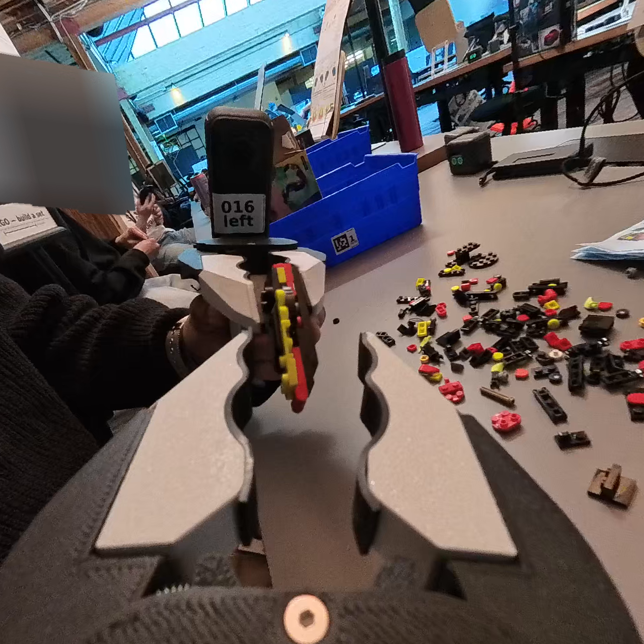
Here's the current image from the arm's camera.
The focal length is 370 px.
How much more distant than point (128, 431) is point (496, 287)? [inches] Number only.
11.6

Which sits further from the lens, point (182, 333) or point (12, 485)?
point (182, 333)

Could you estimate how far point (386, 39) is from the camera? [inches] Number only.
62.1

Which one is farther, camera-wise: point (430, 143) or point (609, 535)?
point (430, 143)

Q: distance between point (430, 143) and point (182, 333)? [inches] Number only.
38.5

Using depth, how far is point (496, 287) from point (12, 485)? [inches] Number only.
16.3

